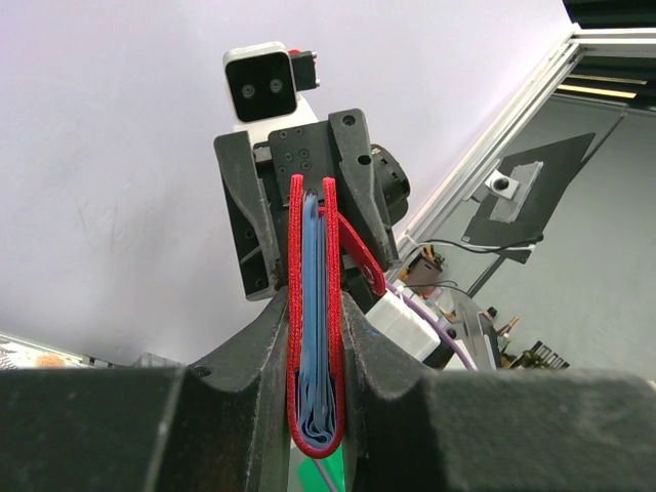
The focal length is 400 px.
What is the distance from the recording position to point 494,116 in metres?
0.750

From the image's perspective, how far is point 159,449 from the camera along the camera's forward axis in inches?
1.16

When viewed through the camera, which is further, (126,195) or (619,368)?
(619,368)

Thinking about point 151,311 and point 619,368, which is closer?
point 151,311

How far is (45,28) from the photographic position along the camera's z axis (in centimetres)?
44.4

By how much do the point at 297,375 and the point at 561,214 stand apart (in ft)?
9.874

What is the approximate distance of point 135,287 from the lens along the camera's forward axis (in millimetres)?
633

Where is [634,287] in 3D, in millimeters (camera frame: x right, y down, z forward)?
(1761, 214, 2220)

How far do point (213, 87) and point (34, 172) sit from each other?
25.1 cm

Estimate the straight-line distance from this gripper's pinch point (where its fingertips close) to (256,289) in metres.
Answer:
0.088

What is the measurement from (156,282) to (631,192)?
9.279ft

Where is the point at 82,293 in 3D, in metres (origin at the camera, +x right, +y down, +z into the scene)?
(-0.361, 0.067, 0.603)

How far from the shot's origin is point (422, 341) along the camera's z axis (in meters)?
0.504

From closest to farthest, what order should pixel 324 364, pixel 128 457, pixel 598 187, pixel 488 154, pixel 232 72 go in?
pixel 128 457 → pixel 324 364 → pixel 232 72 → pixel 488 154 → pixel 598 187

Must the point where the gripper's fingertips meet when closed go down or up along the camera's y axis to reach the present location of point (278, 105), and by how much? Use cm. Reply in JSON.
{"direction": "up", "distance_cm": 11.3}

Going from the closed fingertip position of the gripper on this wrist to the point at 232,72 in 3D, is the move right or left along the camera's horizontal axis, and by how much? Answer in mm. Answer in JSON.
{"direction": "left", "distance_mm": 52}

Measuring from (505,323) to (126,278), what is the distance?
8.207ft

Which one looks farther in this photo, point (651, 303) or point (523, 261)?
point (651, 303)

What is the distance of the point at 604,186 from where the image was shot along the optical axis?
2535 millimetres

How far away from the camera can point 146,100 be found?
0.507 m

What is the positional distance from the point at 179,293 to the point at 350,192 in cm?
54.2

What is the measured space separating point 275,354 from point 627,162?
124.16 inches

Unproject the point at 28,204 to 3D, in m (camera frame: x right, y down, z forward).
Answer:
(-0.380, -0.058, 0.516)

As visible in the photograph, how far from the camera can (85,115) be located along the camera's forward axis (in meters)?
0.491

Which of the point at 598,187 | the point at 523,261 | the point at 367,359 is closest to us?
the point at 367,359

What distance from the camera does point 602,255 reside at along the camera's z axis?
2.389 meters

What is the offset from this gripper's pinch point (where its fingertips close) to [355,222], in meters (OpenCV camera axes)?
(0.019, -0.031, 0.044)
